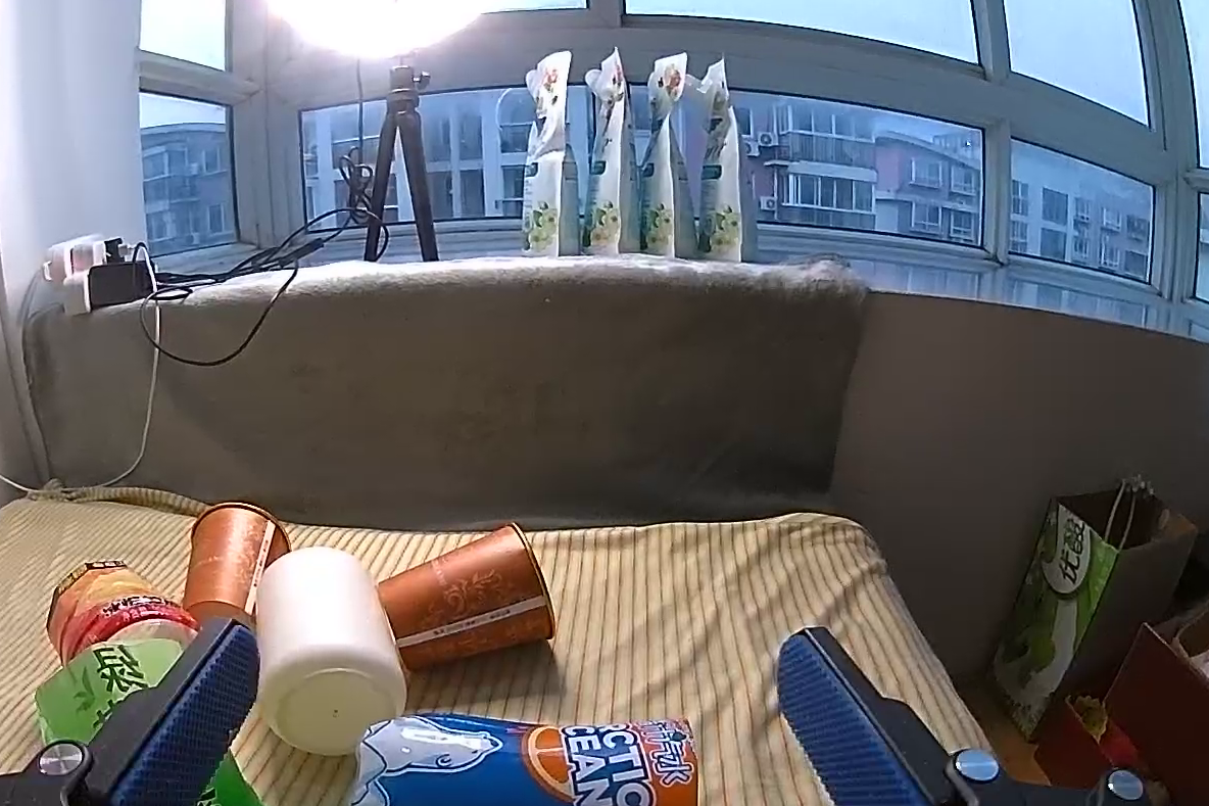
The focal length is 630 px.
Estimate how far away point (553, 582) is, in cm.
40.9
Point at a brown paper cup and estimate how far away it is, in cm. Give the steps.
Pixel: (472, 599)
Edge pixels: (449, 552), (484, 652)
Span in pixels = √((484 − 449)² + (652 − 552)²) = 106 px
True span ≈ 5.8 cm
Distance = focal length × true span ÷ span in pixels = 630 × 5.8 ÷ 106 = 34.5 cm
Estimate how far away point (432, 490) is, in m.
0.531
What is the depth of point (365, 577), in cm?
32.4
